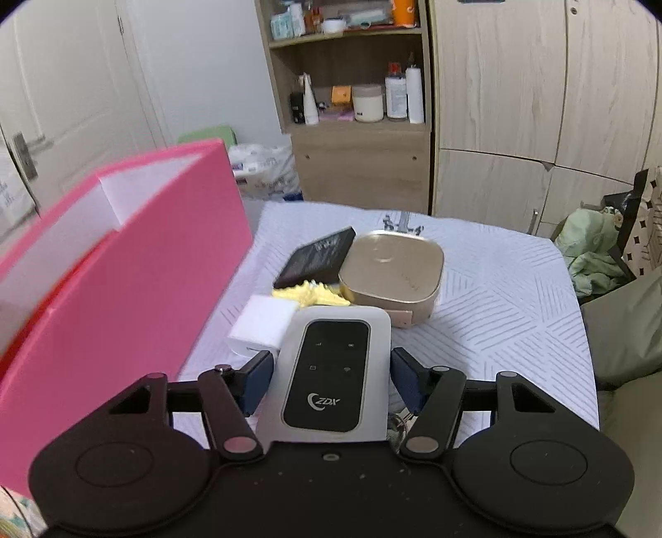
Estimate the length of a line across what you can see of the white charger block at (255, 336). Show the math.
Real size ≈ 4.6 cm
Edges: (245, 357), (275, 298)
Size in the image = √((275 − 245)² + (357 − 298)²) = 66 px
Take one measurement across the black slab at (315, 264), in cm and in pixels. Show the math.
Real size ≈ 6.5 cm
Edges: (273, 282), (348, 252)
Size in the image = √((348 − 273)² + (282 − 252)²) = 81 px
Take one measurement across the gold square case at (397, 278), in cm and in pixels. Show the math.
Real size ≈ 7.1 cm
Edges: (344, 261), (439, 292)
Size in the image = √((439 − 344)² + (292 − 261)²) = 100 px
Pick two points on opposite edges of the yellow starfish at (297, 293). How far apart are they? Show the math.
Real size ≈ 5.0 cm
Edges: (271, 295), (340, 292)
Size in the image = √((340 − 271)² + (295 − 292)²) = 69 px
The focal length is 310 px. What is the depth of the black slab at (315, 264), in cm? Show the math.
Depth = focal length × real size / size in the image = 310 × 6.5 / 81 = 24.9 cm
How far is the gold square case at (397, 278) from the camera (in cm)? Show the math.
Depth = focal length × real size / size in the image = 310 × 7.1 / 100 = 22.0 cm
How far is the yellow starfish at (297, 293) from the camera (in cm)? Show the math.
Depth = focal length × real size / size in the image = 310 × 5.0 / 69 = 22.5 cm
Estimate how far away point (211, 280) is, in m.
0.234
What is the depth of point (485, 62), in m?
0.582
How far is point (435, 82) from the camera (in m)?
0.686
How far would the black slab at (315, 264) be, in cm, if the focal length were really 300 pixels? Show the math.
Depth = focal length × real size / size in the image = 300 × 6.5 / 81 = 24.1 cm
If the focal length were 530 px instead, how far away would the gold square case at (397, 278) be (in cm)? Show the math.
Depth = focal length × real size / size in the image = 530 × 7.1 / 100 = 37.6 cm
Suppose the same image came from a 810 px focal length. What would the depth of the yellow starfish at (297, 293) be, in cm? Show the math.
Depth = focal length × real size / size in the image = 810 × 5.0 / 69 = 58.7 cm
